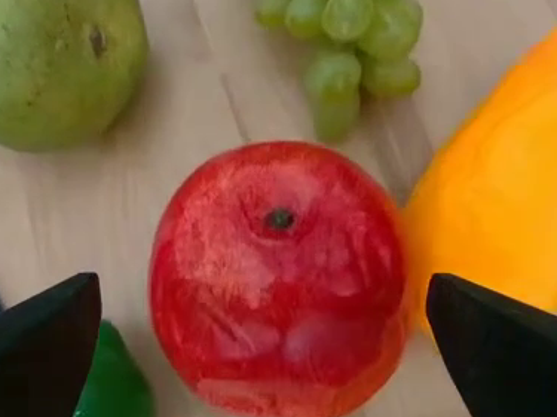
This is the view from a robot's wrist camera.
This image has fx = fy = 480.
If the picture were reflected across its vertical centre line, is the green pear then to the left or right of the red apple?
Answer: Right.
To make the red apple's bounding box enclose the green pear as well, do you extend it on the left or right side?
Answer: Left.
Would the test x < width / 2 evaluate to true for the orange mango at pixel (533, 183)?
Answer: No.
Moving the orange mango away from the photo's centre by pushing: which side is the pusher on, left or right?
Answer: Left.
